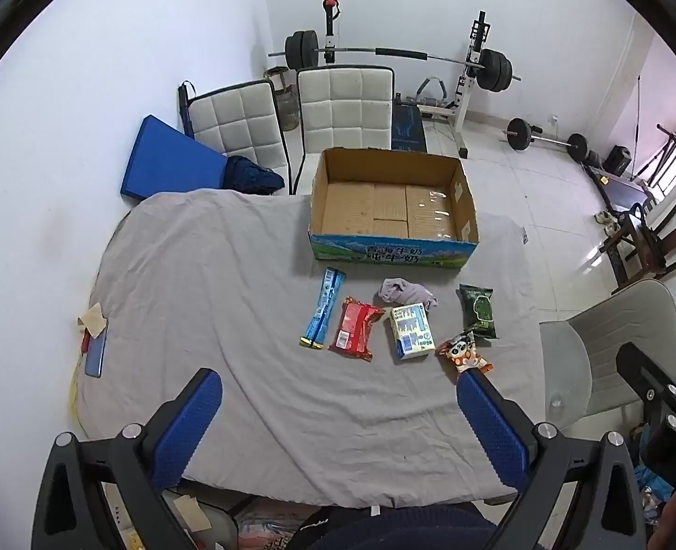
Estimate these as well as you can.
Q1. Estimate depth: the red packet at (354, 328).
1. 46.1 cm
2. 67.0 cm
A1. 1. 46.1 cm

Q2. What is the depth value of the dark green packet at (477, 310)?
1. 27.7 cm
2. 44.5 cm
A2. 2. 44.5 cm

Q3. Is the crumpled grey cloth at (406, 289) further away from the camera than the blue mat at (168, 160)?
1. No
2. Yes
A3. 1. No

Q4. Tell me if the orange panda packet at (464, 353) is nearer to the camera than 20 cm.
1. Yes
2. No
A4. 2. No

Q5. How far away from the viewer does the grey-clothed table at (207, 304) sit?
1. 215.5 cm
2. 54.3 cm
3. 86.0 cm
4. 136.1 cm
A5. 2. 54.3 cm

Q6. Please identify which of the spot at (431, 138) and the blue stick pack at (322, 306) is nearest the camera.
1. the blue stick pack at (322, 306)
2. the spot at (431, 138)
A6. 1. the blue stick pack at (322, 306)

